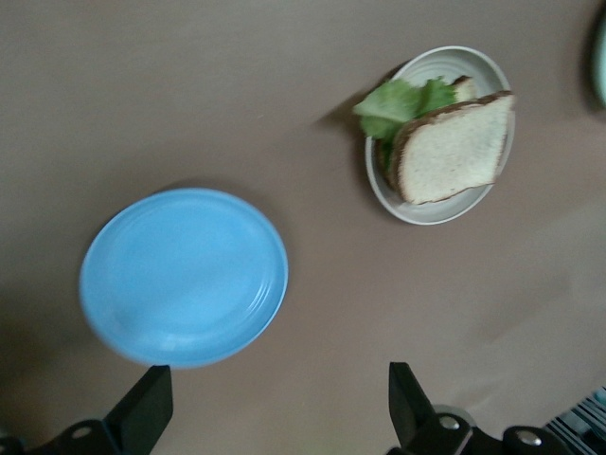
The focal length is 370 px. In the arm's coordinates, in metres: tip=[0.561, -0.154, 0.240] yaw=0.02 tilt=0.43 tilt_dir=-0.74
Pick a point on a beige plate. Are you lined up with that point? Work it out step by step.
Beige plate: at (417, 213)
Spot straight below the gripper: (222, 213)
Offset right in the picture ≈ 0.235 m
Offset up in the picture ≈ -0.031 m
Picture right, in the arm's axes = (cos(yaw), sin(yaw)) = (cos(0.02), sin(0.02)) = (1.000, 0.020)
Picture up, in the arm's axes = (-sin(yaw), cos(yaw)) = (-0.020, 1.000)
Move = offset right × picture right + offset up × picture up = 0.235 × (1.000, 0.020) + (-0.031) × (-0.020, 1.000) = (0.236, -0.026) m
Goal = tip + move = (0.561, -0.154) + (0.236, -0.026) = (0.797, -0.180) m
Distance to move = √(0.236² + (-0.026)²) = 0.237 m
Lined up (within 0.02 m)? 0.237 ≥ 0.02, so no
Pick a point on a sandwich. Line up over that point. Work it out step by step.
Sandwich: at (454, 147)
Spot straight below the gripper: (222, 213)
Offset right in the picture ≈ 0.244 m
Offset up in the picture ≈ 0.055 m
Picture right, in the arm's axes = (cos(yaw), sin(yaw)) = (cos(0.02), sin(0.02)) = (1.000, 0.020)
Picture up, in the arm's axes = (-sin(yaw), cos(yaw)) = (-0.020, 1.000)
Move = offset right × picture right + offset up × picture up = 0.244 × (1.000, 0.020) + 0.055 × (-0.020, 1.000) = (0.243, 0.060) m
Goal = tip + move = (0.561, -0.154) + (0.243, 0.060) = (0.804, -0.094) m
Distance to move = √(0.243² + 0.060²) = 0.250 m
Lined up already (within 0.02 m)? 0.250 ≥ 0.02, so no
